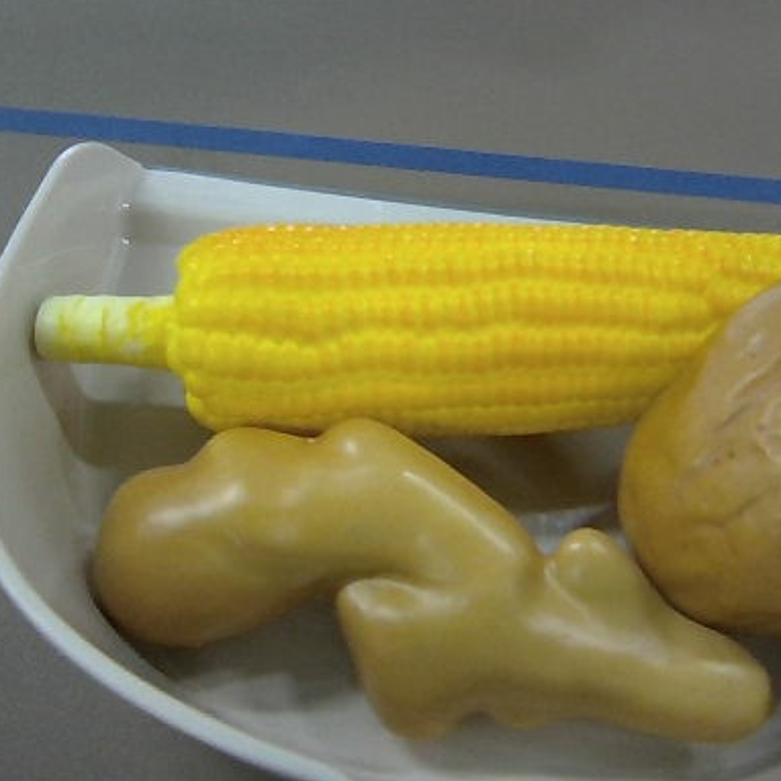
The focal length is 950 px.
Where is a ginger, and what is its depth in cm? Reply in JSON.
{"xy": [463, 622], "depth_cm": 17.6}
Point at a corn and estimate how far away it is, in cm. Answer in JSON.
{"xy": [418, 326], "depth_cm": 19.4}
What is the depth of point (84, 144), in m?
0.274
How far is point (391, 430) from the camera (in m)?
0.195
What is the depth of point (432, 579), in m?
0.179
